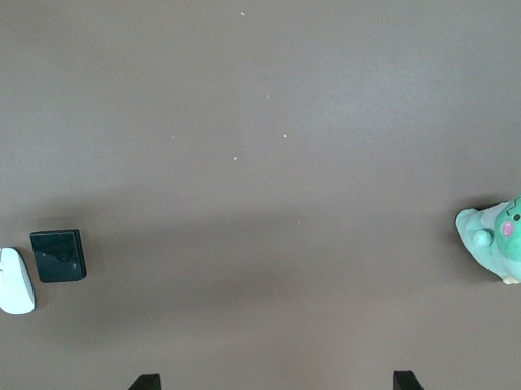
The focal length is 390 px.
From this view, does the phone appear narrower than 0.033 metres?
no

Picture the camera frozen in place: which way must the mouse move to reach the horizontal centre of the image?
right

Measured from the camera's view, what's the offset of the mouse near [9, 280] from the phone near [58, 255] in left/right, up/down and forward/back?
left 0.080 metres, down 0.041 metres, forward 0.003 metres

